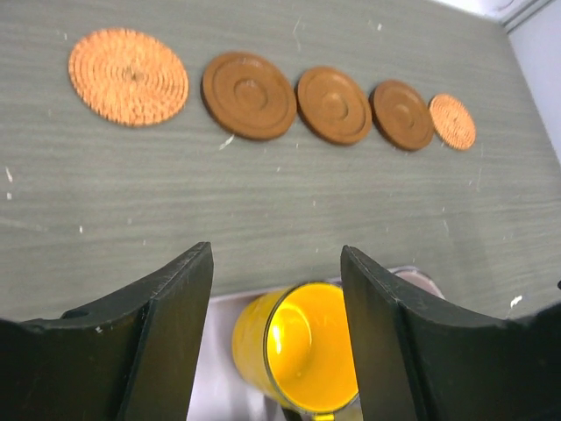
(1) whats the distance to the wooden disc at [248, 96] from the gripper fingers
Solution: My estimate: 27.2 cm.
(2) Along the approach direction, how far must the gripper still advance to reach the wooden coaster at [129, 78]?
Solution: The wooden coaster at [129, 78] is 22.1 cm ahead.
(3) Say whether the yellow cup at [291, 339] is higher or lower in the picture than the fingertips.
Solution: The yellow cup at [291, 339] is lower in the picture.
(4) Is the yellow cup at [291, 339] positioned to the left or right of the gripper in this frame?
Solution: The yellow cup at [291, 339]? right.
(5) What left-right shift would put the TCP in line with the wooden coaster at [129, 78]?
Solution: Roughly 14.3 cm left.
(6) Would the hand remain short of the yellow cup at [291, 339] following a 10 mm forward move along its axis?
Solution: Yes.
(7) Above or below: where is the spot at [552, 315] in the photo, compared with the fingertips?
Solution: In the photo, the spot at [552, 315] is below the fingertips.
